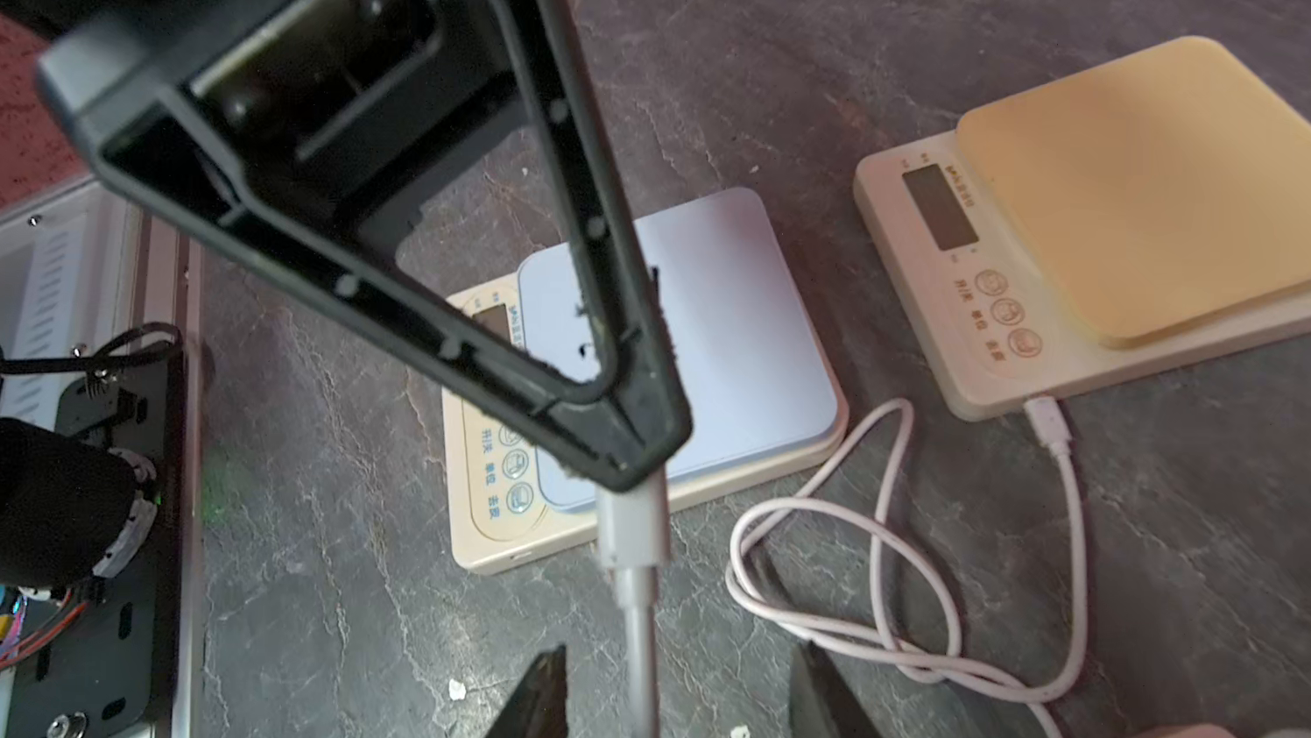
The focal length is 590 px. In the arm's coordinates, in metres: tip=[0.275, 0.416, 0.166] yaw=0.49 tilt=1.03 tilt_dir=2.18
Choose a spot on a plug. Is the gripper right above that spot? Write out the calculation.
Plug: at (632, 516)
Where the gripper would land: (670, 690)
Error right in the image ~ -0.001 m
Error up in the image ~ 0.019 m
Image right, in the arm's axes = (cos(yaw), sin(yaw)) = (cos(0.49), sin(0.49)) = (0.882, 0.471)
Image up, in the arm's axes = (-sin(yaw), cos(yaw)) = (-0.471, 0.882)
Move = error right * image right + error up * image up = -0.001 * (0.882, 0.471) + 0.019 * (-0.471, 0.882) = (-0.010, 0.016) m
Goal = tip + move = (0.275, 0.416) + (-0.010, 0.016) = (0.265, 0.432) m
Distance to move = sqrt((-0.010)**2 + 0.016**2) = 0.019 m
Lined up (within 0.02 m)? 0.019 < 0.02, so yes
